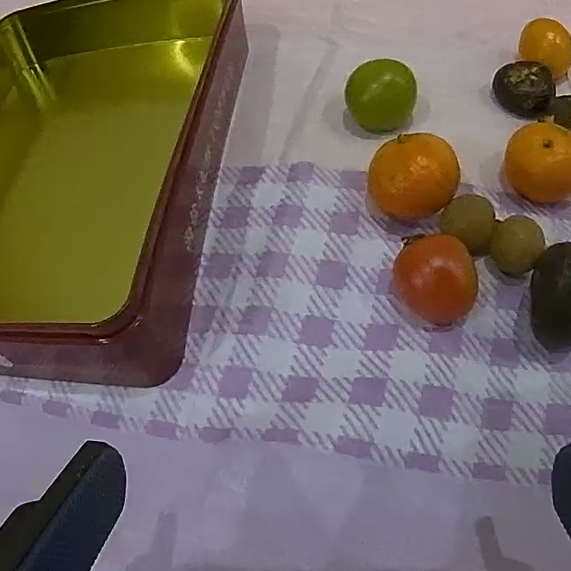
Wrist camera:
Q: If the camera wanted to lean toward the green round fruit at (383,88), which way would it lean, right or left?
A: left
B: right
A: B
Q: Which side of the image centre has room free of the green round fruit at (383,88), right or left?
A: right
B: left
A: B
